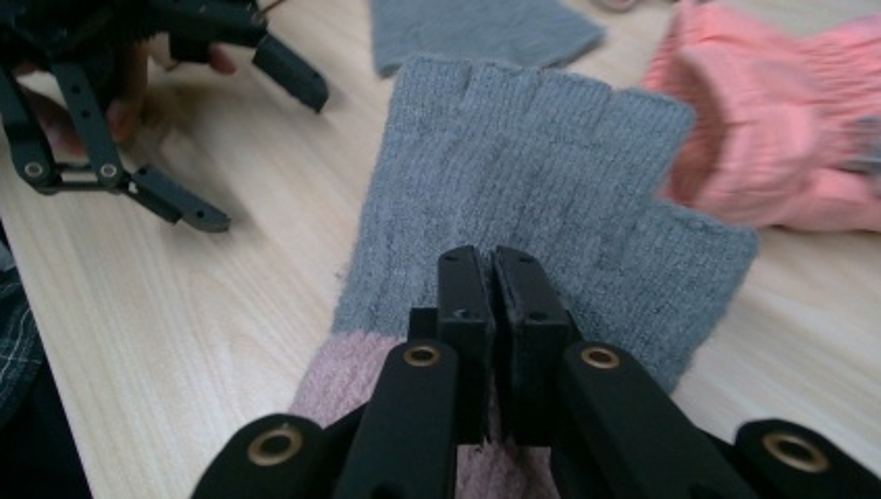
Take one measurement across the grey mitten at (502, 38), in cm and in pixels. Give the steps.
Actual size ≈ 12.3 cm
Edge pixels: (372, 38), (599, 38)
Apparent size = 599 - 372 = 227 px
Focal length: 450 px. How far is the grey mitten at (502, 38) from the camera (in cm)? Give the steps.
Depth = focal length × actual size / apparent size = 450 × 12.3 / 227 = 24.4 cm
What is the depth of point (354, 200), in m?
0.21
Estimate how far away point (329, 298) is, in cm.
18.8
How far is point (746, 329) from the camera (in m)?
0.15
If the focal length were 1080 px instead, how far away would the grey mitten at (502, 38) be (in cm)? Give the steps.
Depth = focal length × actual size / apparent size = 1080 × 12.3 / 227 = 58.5 cm
